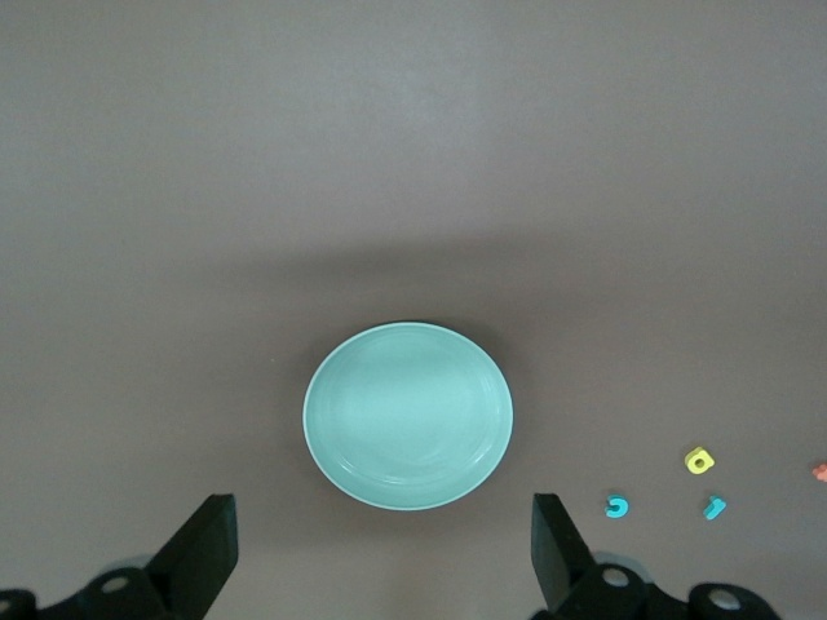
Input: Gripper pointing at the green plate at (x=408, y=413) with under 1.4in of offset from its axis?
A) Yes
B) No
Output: B)
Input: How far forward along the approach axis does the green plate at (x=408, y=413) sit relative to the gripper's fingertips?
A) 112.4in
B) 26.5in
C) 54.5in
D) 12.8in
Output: D)
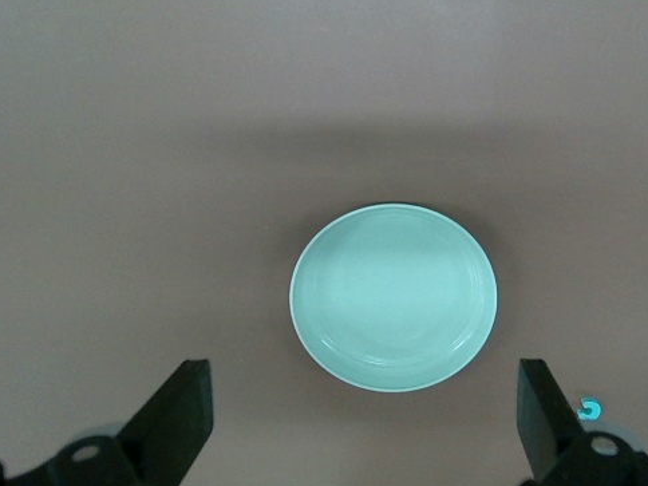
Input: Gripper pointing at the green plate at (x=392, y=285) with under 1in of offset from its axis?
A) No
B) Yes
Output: A)
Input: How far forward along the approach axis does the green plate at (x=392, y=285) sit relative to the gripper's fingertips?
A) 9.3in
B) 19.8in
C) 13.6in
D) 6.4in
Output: C)
